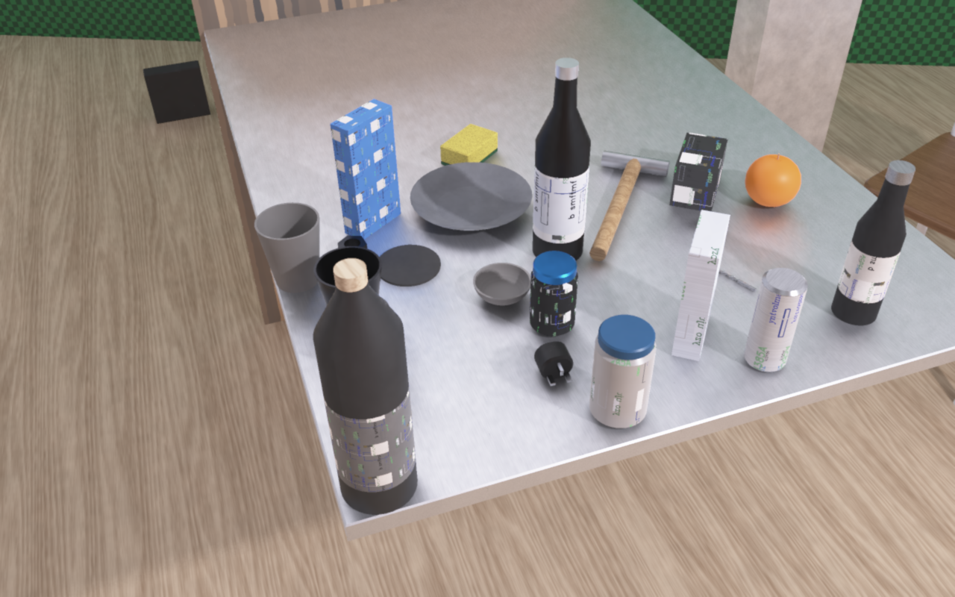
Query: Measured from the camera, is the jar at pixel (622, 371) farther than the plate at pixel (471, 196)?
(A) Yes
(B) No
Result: B
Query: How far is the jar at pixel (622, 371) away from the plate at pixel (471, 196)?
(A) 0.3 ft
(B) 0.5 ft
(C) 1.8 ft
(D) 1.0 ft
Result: C
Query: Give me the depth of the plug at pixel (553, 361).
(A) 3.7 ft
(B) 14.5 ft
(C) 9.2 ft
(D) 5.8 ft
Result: A
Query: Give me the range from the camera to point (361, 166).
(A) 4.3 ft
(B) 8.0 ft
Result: A
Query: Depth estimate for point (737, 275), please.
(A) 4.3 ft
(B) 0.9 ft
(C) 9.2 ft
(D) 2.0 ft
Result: A
